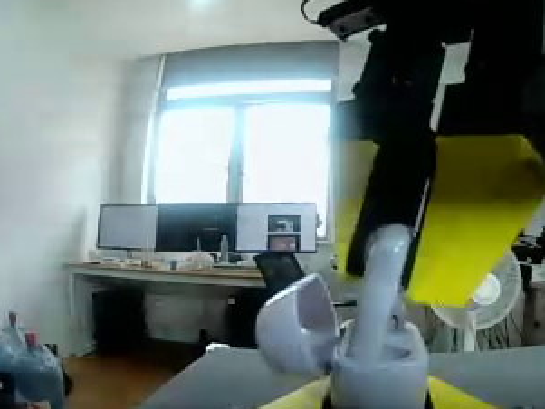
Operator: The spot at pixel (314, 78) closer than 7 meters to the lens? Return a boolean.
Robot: True
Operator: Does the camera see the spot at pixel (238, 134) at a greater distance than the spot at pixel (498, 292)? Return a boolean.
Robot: True
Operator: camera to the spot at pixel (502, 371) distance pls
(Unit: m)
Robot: 0.46 meters
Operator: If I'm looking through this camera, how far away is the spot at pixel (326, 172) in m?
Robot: 2.88 meters
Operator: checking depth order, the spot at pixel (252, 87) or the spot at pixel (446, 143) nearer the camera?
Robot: The spot at pixel (446, 143)
